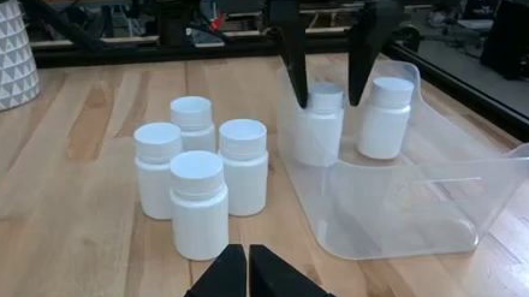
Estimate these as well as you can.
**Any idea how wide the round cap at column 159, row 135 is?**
about 33 millimetres

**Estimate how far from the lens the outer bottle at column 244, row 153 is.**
about 290 millimetres

